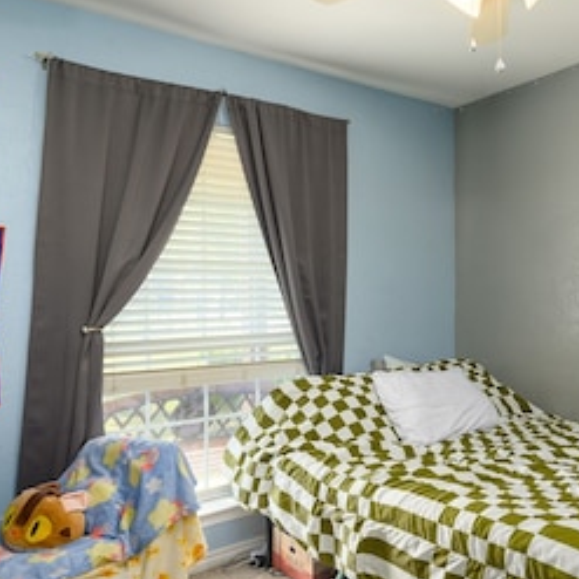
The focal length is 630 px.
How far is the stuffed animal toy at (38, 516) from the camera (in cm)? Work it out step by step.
Edges: (0, 525), (86, 525)
Real size ≈ 28.6 cm
Size in the image = 86 − 0 = 86 px
Distance from the camera = focal length × real size / size in the image = 630 × 28.6 / 86 = 209.5 cm
